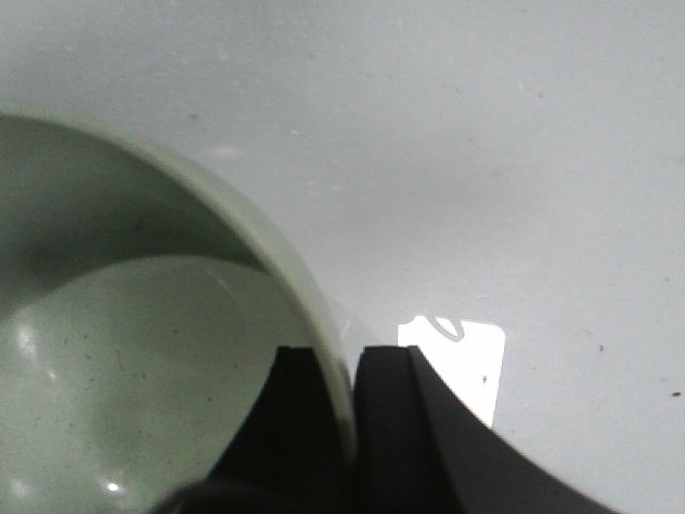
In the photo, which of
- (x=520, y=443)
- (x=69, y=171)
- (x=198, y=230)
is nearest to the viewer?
(x=69, y=171)

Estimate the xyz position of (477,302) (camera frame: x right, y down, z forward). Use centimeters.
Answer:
(5.2, 2.2, 19.9)

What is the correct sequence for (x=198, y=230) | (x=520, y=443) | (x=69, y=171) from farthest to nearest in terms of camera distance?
(x=520, y=443)
(x=198, y=230)
(x=69, y=171)

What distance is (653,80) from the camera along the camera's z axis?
0.19 meters

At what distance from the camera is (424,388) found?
95mm

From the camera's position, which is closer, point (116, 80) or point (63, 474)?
point (63, 474)

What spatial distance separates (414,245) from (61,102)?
139 millimetres

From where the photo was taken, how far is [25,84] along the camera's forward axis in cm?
19.3

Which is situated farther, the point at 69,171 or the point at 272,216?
the point at 272,216

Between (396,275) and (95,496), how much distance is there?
120mm

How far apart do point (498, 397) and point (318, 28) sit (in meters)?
0.15

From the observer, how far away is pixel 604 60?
18.8 cm

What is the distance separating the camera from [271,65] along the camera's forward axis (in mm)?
190

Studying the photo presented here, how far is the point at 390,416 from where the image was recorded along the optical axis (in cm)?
9.1

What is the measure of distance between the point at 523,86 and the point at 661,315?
99 millimetres

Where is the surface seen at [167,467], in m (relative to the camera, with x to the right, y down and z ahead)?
(-0.054, 0.070, 0.166)

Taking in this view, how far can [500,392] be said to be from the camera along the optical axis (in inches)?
8.02

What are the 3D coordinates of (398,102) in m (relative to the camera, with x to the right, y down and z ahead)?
(0.021, -0.051, 0.190)

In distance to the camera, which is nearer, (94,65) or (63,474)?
(63,474)

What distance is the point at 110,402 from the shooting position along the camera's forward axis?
0.17m

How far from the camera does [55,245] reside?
16.5 cm

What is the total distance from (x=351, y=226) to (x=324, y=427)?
0.382 ft

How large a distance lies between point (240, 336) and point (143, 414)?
0.126 ft
